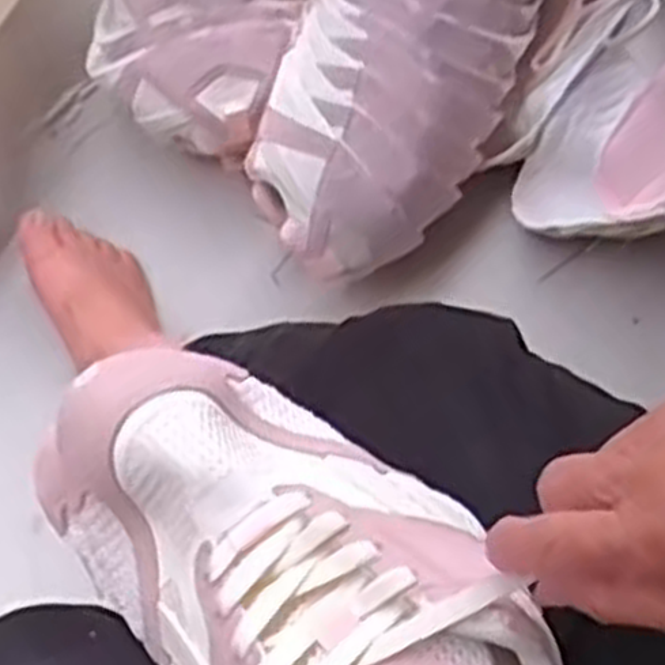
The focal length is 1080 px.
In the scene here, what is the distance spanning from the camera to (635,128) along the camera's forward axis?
79.0cm

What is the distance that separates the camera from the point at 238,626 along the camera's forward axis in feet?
1.22

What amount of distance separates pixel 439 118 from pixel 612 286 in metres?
0.18

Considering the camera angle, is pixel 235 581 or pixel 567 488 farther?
pixel 235 581

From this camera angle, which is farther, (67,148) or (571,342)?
(67,148)

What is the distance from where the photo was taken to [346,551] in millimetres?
377

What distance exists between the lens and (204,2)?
2.659 ft

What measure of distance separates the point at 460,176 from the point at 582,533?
52.7 centimetres

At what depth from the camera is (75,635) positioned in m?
0.42

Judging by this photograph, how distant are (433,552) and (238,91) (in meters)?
0.52

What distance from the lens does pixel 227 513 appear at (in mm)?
390

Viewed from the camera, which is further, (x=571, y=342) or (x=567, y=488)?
(x=571, y=342)

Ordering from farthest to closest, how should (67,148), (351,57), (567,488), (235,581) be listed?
(67,148), (351,57), (235,581), (567,488)

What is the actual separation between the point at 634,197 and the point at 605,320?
0.307ft

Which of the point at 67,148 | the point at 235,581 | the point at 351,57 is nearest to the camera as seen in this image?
the point at 235,581

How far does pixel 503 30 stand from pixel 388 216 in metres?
0.15

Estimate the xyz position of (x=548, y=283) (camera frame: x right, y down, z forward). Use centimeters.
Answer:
(16.4, -3.7, 81.5)

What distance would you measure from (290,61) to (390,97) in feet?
0.26

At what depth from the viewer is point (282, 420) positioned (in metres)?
0.44

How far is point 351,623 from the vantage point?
368 mm

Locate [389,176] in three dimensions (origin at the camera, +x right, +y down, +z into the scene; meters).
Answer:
(0.041, -0.105, 0.762)

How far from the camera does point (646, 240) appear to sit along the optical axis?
0.81 metres

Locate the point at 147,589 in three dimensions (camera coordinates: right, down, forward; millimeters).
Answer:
(-70, 98, 415)
